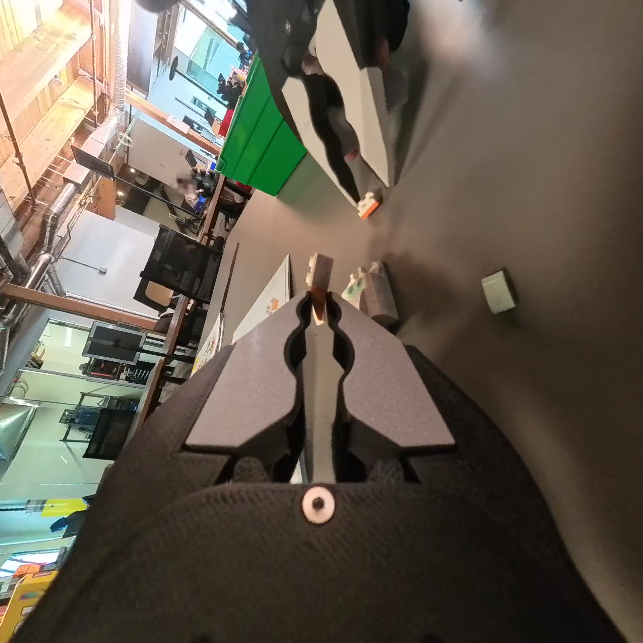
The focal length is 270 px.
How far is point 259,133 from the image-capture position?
371 millimetres

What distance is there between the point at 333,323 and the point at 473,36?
21.0 centimetres

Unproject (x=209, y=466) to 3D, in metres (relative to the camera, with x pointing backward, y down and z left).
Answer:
(-0.060, 0.032, 0.025)

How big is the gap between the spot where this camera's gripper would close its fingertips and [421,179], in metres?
0.102

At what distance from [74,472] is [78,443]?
485mm

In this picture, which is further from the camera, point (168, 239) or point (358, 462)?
point (168, 239)

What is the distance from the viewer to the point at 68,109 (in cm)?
485.1

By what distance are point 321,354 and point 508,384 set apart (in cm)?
12.8

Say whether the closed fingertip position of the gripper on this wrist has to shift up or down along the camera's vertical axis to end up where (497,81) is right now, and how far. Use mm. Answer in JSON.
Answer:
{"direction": "up", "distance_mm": 115}

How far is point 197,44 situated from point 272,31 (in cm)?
724.4

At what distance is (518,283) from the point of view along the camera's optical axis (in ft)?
0.353

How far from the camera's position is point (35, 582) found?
0.876 feet

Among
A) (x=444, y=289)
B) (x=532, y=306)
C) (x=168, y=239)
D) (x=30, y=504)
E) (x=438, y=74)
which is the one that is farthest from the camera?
(x=30, y=504)

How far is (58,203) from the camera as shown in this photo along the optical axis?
457.9cm

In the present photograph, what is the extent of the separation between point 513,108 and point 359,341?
5.61 inches

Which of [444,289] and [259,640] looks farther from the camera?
[444,289]

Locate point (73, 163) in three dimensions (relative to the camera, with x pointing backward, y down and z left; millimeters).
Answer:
(-4941, -2892, 4542)

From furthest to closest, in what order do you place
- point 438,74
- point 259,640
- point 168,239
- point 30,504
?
point 30,504 > point 168,239 > point 438,74 > point 259,640

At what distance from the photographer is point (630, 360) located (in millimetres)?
77

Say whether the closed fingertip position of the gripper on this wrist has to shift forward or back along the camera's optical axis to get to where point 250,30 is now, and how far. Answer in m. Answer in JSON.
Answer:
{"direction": "forward", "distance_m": 0.044}

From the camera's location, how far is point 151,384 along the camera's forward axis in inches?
80.24

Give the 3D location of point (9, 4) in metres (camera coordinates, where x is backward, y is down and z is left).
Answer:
(-3.312, -3.895, 3.829)

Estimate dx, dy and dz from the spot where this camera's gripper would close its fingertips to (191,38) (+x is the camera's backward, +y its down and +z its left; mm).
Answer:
(-4811, -5201, 2400)

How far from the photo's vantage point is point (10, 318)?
12.567 feet

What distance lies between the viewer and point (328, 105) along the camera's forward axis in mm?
206

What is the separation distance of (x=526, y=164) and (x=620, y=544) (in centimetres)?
13.7

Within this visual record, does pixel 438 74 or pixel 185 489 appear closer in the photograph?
pixel 185 489
